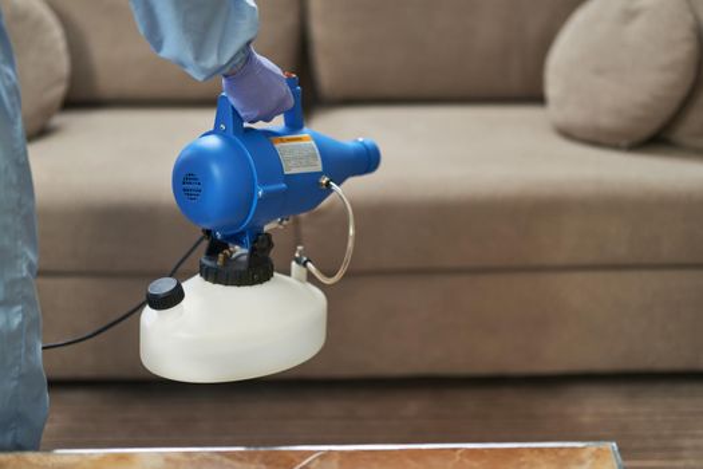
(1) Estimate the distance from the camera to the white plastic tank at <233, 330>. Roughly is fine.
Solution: 1.8 m
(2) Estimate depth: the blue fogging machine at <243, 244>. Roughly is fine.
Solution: 1.9 m
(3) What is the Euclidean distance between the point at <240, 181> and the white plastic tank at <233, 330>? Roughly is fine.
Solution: 0.2 m
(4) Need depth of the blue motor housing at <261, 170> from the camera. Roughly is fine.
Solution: 1.9 m
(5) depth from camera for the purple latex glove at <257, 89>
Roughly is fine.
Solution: 2.0 m
